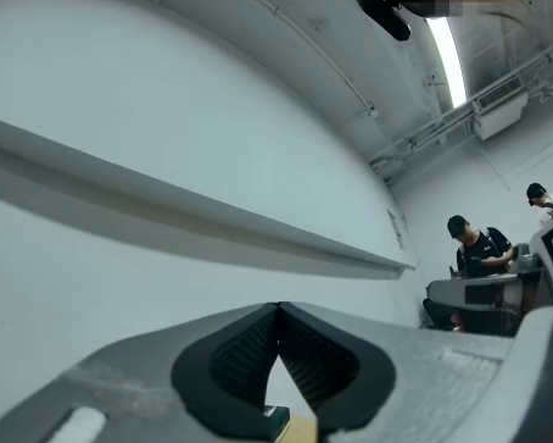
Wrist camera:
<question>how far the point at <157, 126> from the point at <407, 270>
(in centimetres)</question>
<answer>~301.0 centimetres</answer>
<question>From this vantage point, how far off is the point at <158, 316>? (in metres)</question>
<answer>About 0.450 metres.</answer>
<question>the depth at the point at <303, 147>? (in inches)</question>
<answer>I'd say 45.8 inches.</answer>
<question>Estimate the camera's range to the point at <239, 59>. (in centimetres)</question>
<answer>Approximately 112.4 centimetres.</answer>
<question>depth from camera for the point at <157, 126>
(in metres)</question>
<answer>0.485 metres or so.</answer>
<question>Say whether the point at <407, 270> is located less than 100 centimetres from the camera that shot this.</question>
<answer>No</answer>
